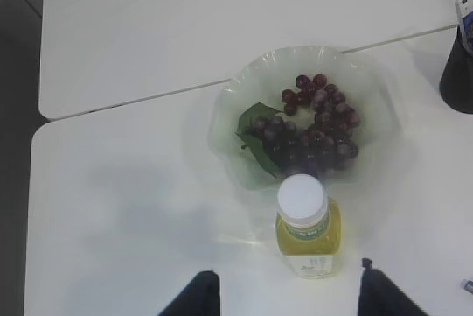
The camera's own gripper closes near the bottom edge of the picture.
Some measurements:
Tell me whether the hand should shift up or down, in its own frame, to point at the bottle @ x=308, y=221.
You'd move down.
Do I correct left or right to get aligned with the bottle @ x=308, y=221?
Right, I think.
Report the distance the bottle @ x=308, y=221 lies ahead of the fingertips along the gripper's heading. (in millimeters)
203 millimeters in the pointing direction.
